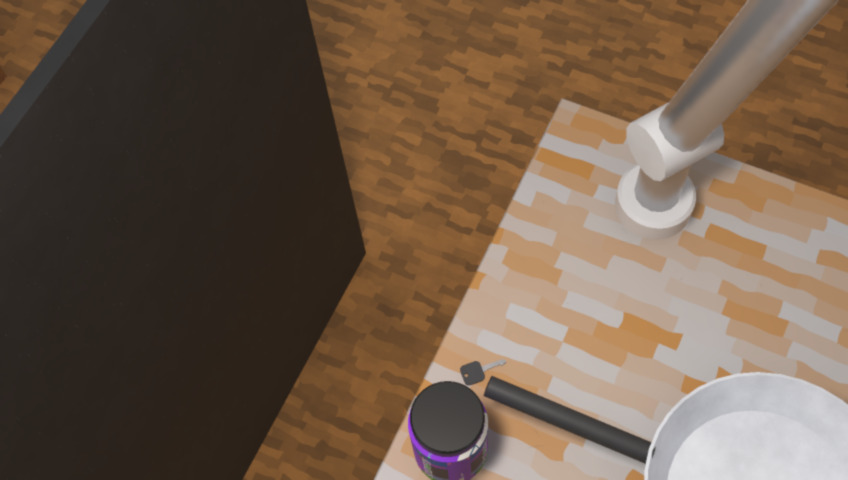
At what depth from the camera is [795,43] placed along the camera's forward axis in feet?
2.535

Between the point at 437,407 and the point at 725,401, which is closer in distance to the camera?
the point at 437,407

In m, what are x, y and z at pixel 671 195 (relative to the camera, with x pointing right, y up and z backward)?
(0.261, 0.047, -1.086)

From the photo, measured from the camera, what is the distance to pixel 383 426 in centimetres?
183.5

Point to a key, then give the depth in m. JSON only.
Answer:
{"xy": [477, 371], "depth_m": 1.080}

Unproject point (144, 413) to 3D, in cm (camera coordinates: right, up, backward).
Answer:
(-36.2, -22.4, -133.2)

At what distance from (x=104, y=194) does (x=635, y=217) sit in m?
0.559

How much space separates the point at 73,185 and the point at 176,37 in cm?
19.1

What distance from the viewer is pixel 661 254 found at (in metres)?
1.132

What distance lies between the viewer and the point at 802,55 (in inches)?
84.22

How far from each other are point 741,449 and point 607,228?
10.90 inches

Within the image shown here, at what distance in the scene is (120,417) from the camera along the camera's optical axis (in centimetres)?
127.2

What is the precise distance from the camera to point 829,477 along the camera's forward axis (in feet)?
3.320

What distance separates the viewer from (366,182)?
205.9 centimetres

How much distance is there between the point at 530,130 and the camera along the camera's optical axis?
6.867 ft

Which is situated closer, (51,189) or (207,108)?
(51,189)

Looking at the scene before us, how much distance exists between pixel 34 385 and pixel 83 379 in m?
0.092

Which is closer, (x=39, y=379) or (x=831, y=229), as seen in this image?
(x=39, y=379)
